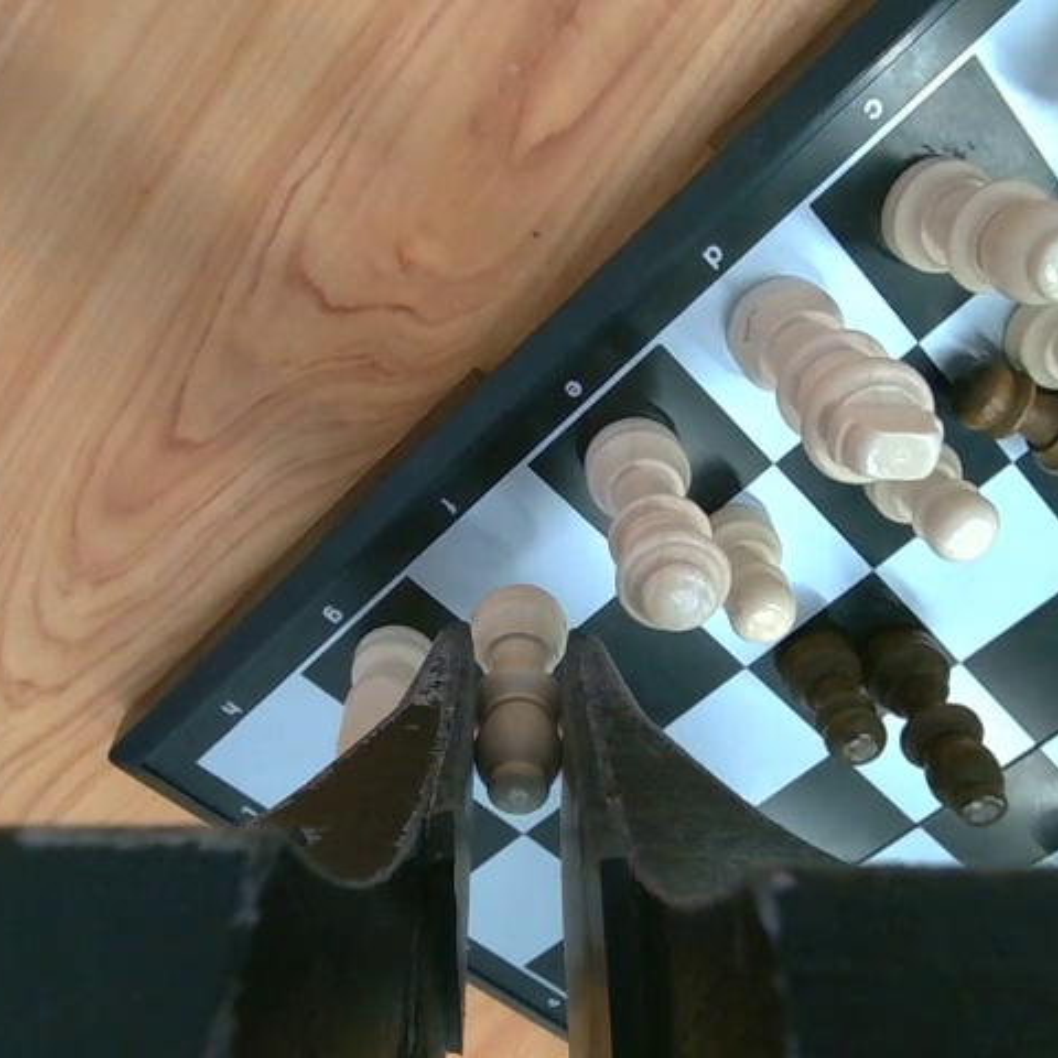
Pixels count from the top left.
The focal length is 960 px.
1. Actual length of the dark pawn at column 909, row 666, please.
1.6 inches
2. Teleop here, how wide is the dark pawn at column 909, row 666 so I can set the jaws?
0.5 inches
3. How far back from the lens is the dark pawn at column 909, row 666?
7.2 inches
